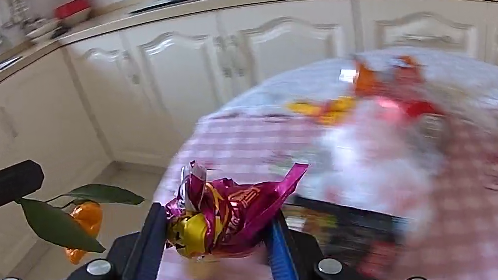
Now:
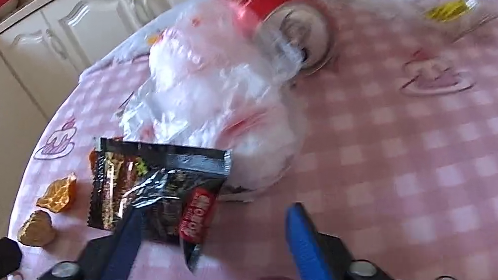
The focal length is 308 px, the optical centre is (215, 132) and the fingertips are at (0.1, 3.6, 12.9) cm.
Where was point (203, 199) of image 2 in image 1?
[386, 250]
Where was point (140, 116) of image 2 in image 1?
[324, 182]
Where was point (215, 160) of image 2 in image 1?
[385, 222]
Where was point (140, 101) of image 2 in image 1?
[322, 169]
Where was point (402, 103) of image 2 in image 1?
[484, 194]
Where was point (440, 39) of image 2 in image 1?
out of view
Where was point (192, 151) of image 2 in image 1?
[369, 214]
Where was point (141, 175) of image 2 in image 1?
[330, 228]
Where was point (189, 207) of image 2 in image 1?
[372, 253]
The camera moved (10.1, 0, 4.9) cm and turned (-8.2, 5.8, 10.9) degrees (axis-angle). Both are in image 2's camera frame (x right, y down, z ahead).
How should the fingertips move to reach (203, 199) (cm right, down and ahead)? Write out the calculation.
In image 1: (386, 250)
Lens distortion: too large to triangulate
Depth by eye ~ 12.7 cm
Right of the camera = (x - centre x) * depth / focal length = (203 - 215) * 12.7 / 308 = -0.5 cm
Down from the camera = (y - centre y) * depth / focal length = (199 - 132) * 12.7 / 308 = 2.8 cm
From the fingertips = (right, down, depth) - fingertips = (-0.5, 2.8, 12.7) - (0.1, 3.6, 12.9) = (-0.6, -0.8, -0.2) cm
Would the fingertips close on that exact spot? yes
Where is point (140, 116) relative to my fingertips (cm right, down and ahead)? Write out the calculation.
In image 1: (324, 182)
Lens distortion: small
Corrected for the turn = (324, 182) rotated by (8.2, -5.8, -10.9) degrees = (292, 119)
Parallax in x = 292 - 140 = 152 px
Pixels from centre = 292 - 215 = 77 px
Depth = (focal length * move right - pixels from centre * move ahead) / parallax = (308 * 10.1 - 77 * 4.9) / 152 = (3110.8 - 377.3) / 152 = 2733.5 / 152 = 18.0 cm
Right of the camera = (x - centre x) * depth / focal length = (140 - 215) * 18.0 / 308 = -4.4 cm
Down from the camera = (y - centre y) * depth / focal length = (116 - 132) * 18.0 / 308 = -0.9 cm
From the fingertips = (right, down, depth) - fingertips = (-4.4, -0.9, 18.0) - (0.1, 3.6, 12.9) = (-4.5, -4.5, 5.1) cm
Would the fingertips close on that exact spot? no
